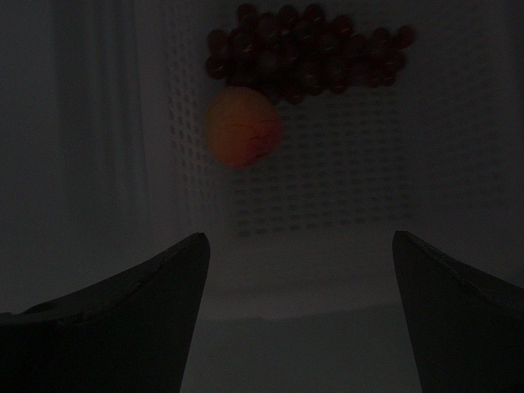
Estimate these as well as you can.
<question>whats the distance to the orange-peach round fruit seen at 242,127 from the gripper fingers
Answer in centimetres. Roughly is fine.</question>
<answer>~14 cm.</answer>
